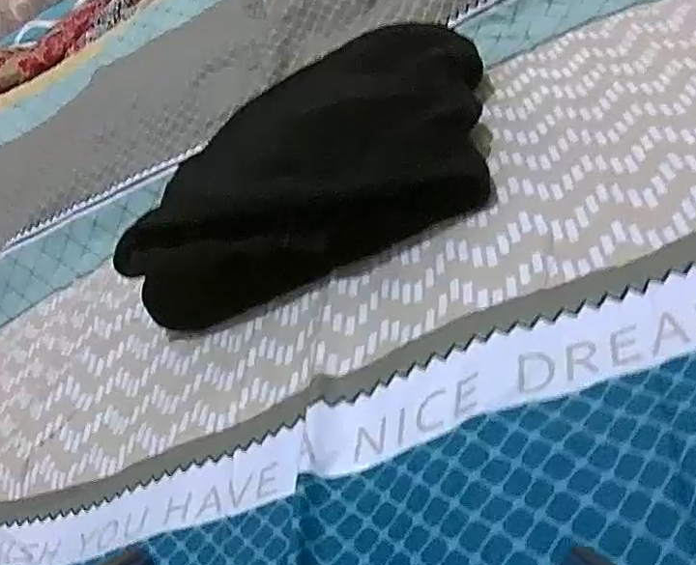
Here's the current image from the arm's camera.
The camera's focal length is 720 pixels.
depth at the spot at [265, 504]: 28.9 centimetres
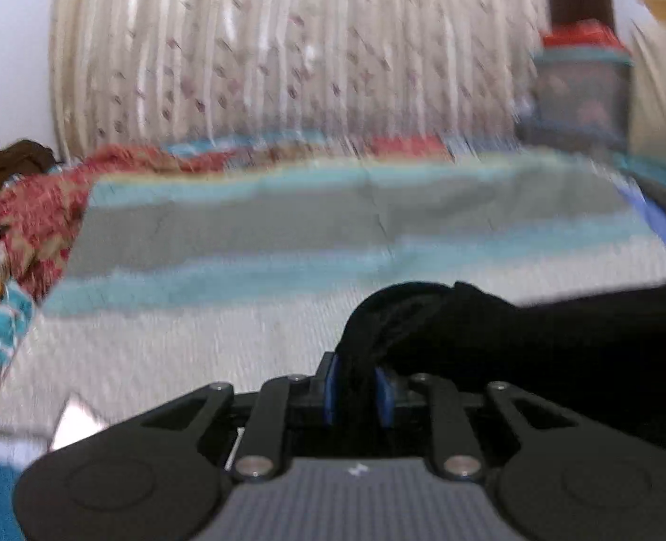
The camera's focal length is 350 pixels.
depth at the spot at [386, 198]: 68.0 centimetres
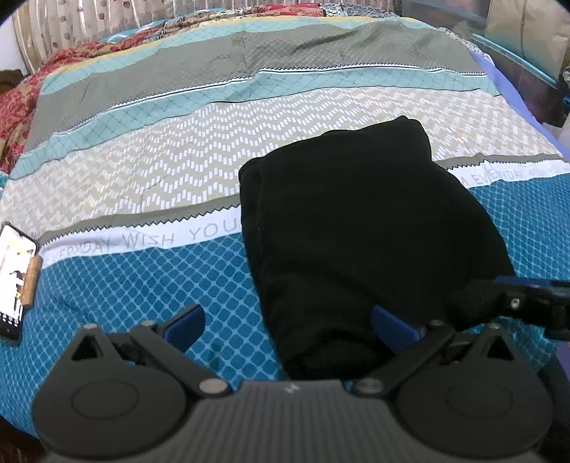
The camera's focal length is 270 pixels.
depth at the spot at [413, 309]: 14.1 centimetres
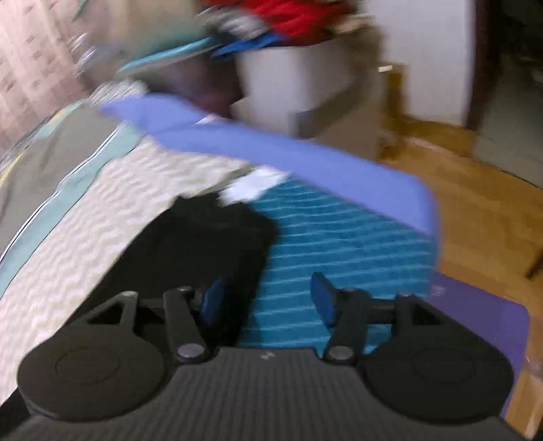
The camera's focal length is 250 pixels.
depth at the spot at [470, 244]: 69.0 centimetres
